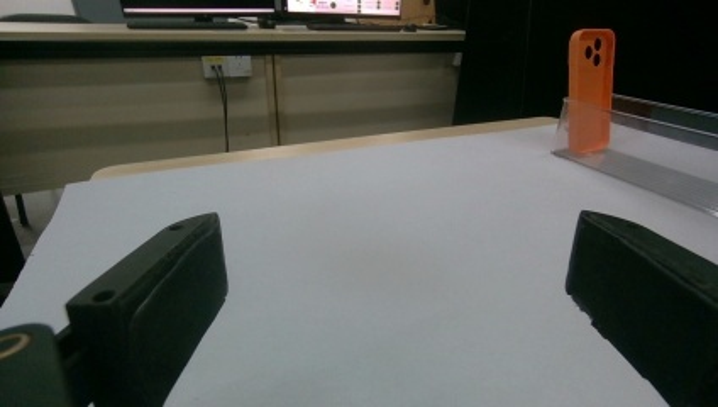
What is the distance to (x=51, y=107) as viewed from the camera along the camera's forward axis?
3.869ft

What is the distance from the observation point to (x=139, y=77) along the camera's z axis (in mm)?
1250

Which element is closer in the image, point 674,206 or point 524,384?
point 524,384

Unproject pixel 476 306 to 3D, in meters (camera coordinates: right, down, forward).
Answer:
(0.075, 0.066, 0.236)

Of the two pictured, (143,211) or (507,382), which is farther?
(143,211)

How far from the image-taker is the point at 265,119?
152.6 cm

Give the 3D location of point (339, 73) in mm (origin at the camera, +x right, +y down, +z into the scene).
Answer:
(-88, -564, 1592)

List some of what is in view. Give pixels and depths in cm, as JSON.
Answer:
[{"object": "case", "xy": [590, 89], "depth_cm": 47.0}]

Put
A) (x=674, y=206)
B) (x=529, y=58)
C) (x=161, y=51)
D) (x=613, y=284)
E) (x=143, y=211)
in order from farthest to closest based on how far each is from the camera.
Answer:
(x=529, y=58), (x=161, y=51), (x=674, y=206), (x=143, y=211), (x=613, y=284)

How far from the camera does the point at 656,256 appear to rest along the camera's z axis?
0.235 feet

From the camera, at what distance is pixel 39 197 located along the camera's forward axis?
1696 mm

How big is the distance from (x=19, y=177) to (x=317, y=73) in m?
1.115

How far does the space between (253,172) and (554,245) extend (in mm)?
302

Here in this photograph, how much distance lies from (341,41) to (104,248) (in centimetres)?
107.4

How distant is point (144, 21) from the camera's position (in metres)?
1.439

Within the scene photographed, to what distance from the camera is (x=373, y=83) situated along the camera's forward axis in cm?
168.6

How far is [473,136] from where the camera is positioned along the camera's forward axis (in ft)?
1.753
